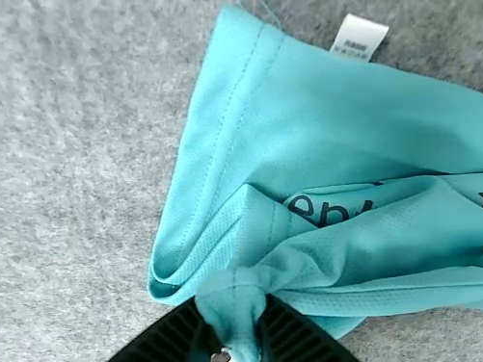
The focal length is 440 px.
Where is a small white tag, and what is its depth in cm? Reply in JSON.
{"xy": [359, 38], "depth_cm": 12.9}
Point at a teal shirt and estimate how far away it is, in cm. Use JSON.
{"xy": [353, 190], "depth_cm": 17.1}
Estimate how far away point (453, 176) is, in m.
0.167
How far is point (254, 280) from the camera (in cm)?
12.4
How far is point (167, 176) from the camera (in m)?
0.172
